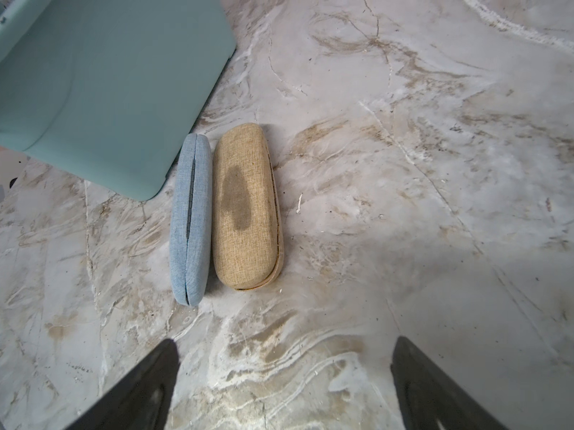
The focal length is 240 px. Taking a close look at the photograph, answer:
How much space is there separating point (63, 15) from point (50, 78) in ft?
0.149

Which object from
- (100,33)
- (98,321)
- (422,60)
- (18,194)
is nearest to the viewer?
(100,33)

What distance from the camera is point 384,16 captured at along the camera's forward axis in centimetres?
27.7

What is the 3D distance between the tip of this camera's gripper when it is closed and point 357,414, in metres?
0.108

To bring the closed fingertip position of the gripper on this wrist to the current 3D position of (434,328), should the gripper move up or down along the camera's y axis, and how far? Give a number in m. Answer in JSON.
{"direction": "down", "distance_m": 0.021}

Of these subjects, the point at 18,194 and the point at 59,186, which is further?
the point at 18,194

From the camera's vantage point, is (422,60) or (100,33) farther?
(422,60)

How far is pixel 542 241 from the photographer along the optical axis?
0.517 ft

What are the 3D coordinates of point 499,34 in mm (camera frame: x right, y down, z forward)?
(192, -152, 218)

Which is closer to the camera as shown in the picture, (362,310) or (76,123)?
(362,310)

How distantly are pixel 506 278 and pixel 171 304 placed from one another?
27.6 cm

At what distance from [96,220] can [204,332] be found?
9.55 inches

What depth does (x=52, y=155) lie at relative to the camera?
210mm

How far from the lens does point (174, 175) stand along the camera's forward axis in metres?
0.310

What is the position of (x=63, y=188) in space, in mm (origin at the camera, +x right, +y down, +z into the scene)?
(-374, -42, 399)

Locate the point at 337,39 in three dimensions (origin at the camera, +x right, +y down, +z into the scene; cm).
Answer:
(6.0, -19.8, 29.1)

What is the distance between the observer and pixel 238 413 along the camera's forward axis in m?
0.186

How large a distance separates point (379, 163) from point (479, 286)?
11.2 cm

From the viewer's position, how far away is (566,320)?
14.1cm

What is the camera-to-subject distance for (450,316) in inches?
6.33

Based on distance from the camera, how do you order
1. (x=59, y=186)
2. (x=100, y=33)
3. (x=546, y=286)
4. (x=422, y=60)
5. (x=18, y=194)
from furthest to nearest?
(x=18, y=194) > (x=59, y=186) > (x=422, y=60) > (x=100, y=33) > (x=546, y=286)

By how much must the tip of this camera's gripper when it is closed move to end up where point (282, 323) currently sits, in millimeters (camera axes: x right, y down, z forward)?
(-4, 33, 102)

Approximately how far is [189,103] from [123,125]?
0.088 m

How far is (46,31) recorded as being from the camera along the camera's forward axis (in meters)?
0.177

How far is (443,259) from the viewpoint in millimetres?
173

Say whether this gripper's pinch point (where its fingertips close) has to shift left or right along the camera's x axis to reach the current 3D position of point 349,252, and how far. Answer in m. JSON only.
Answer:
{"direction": "right", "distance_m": 0.051}

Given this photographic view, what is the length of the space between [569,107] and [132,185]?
1.322 ft
